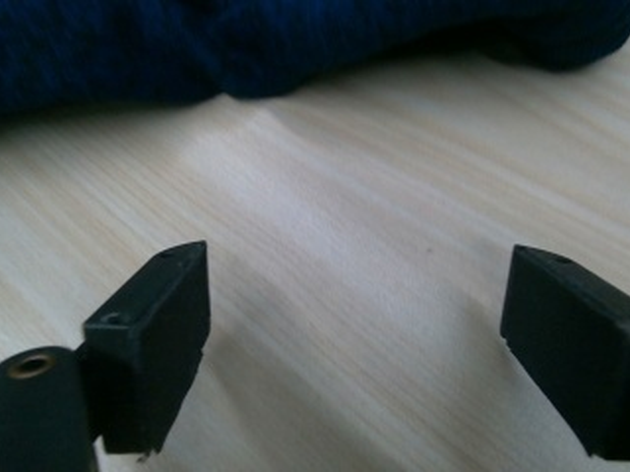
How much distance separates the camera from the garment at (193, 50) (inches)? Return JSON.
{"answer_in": 5.3}
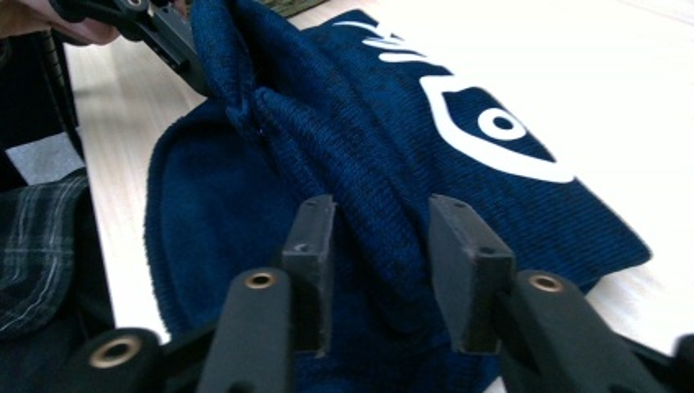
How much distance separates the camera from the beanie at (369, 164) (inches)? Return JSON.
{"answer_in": 4.9}
